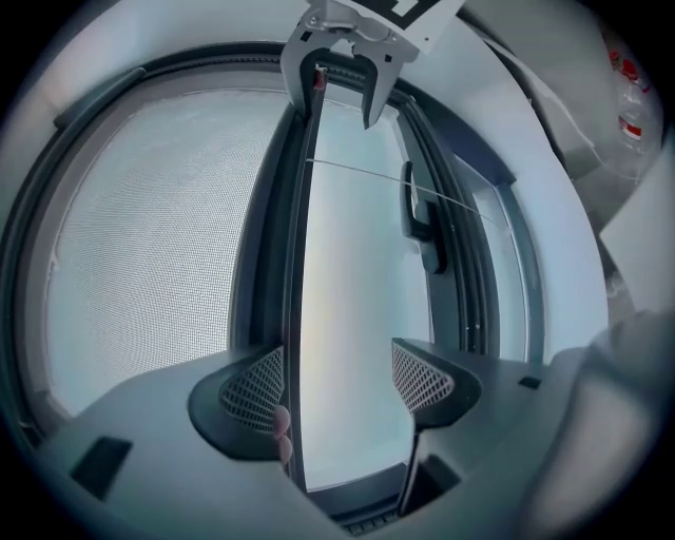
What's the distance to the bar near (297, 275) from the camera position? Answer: 107 millimetres
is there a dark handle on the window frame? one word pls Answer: Yes
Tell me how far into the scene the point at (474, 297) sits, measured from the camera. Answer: 169 millimetres
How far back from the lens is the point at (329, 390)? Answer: 156 millimetres
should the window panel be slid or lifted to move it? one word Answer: Slid
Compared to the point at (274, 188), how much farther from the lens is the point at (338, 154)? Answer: 132 millimetres
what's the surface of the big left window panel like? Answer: It's covered in a fine mesh grid, like an insect screen.
